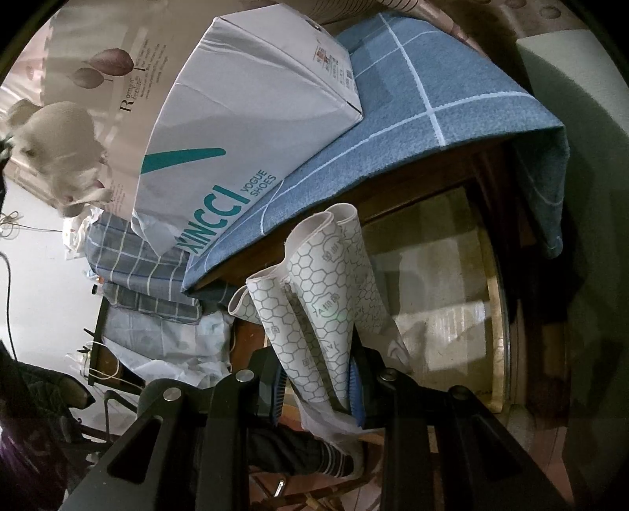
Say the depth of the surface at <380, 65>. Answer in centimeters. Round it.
Approx. 14 centimetres.

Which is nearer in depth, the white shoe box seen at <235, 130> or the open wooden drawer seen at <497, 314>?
The white shoe box.

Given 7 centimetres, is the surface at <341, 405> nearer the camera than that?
No.

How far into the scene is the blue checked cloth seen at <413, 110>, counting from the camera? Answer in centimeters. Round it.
Approx. 9 centimetres.

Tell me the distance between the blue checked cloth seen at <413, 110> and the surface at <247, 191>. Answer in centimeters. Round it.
Approx. 15 centimetres.

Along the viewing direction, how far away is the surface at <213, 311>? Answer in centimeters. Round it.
Approx. 112 centimetres.

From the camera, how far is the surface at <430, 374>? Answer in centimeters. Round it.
Approx. 25 centimetres.

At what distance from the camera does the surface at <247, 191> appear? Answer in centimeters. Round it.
Approx. 20 centimetres.

